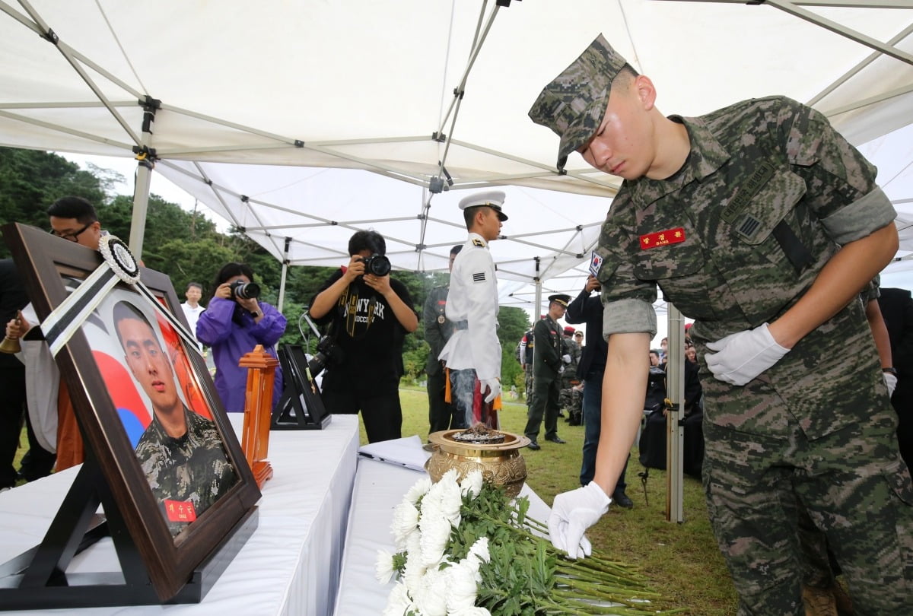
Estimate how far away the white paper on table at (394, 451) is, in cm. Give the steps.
Edge pixels: (360, 447), (425, 464)
True size ≈ 31.7 cm
Size in the image = √((425 - 360)² + (464 - 447)²) = 67 px
Focal length ≈ 470 px
Distance from the camera = focal length · true size / size in the image = 470 · 31.7 / 67 = 222.4 cm
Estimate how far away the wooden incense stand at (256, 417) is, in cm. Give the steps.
Edge pixels: (259, 345), (259, 487)
True size ≈ 36.5 cm
Size in the image = 487 - 345 = 142 px
Distance from the camera = focal length · true size / size in the image = 470 · 36.5 / 142 = 120.8 cm
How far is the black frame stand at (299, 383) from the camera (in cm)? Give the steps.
Edge pixels: (299, 345), (299, 430)
True size ≈ 37.1 cm
Size in the image = 430 - 345 = 85 px
Distance from the camera = focal length · true size / size in the image = 470 · 37.1 / 85 = 205.1 cm
